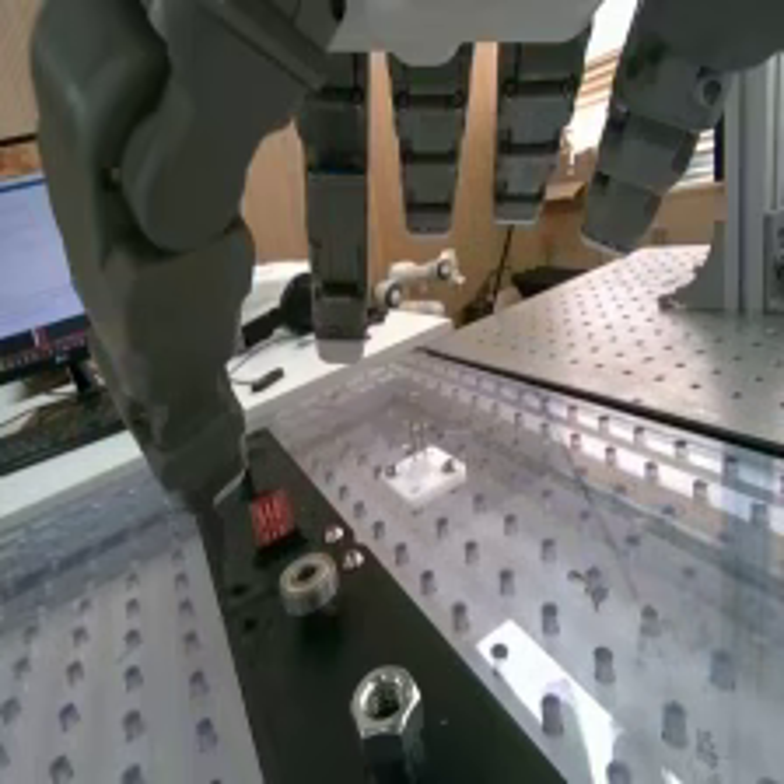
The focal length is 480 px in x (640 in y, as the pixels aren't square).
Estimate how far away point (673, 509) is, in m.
0.21
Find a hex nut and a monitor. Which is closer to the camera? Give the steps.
Hex nut: at (386, 712), depth ≈ 13.8 cm
Monitor: at (43, 323), depth ≈ 89.5 cm
Comparison: 13.8 < 89.5
Closer: hex nut
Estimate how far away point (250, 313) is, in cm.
112.2
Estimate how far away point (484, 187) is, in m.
3.25
